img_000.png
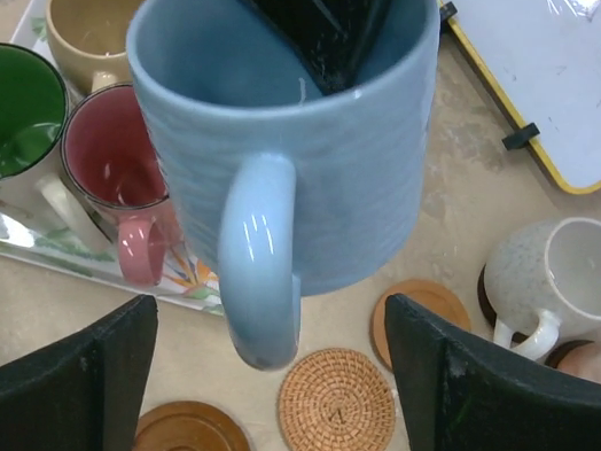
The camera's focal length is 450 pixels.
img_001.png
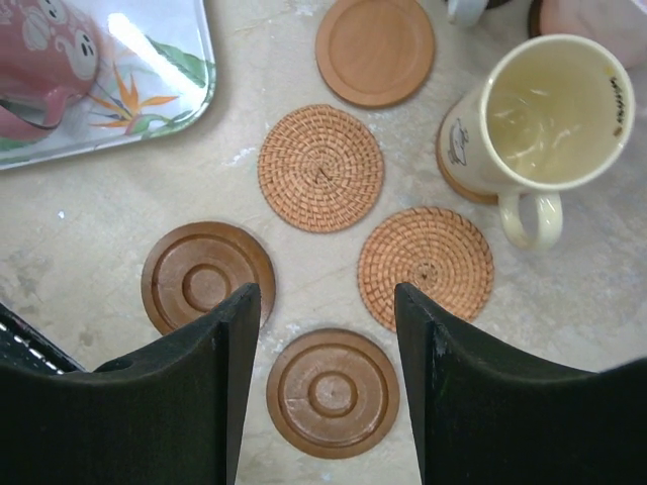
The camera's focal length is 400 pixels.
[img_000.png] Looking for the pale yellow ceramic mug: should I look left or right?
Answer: left
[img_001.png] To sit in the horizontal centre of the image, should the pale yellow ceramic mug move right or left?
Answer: left
